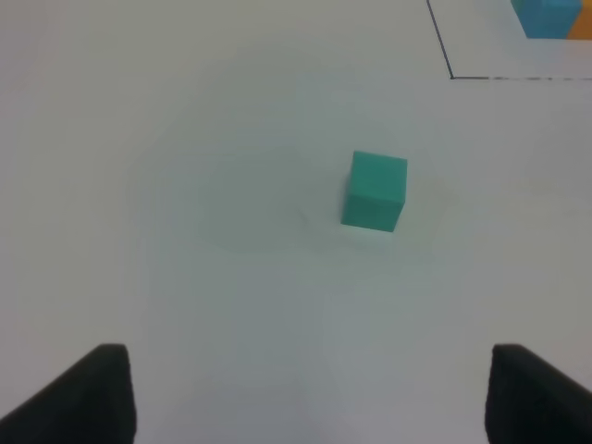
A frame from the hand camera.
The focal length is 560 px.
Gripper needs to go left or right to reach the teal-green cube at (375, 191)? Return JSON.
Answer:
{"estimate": "right"}
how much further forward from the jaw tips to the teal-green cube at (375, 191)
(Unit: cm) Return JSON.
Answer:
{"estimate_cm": 26.2}
